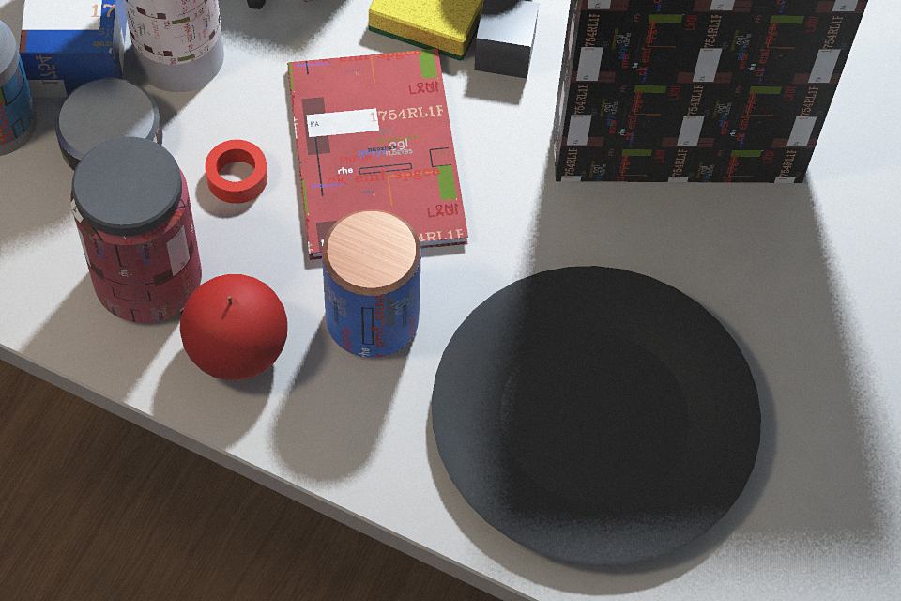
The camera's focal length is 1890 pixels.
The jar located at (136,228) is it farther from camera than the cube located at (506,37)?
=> No
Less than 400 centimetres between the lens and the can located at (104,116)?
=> Yes
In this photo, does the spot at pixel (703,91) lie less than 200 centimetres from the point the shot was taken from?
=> Yes
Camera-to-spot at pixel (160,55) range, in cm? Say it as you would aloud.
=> One hundred fifty-six centimetres
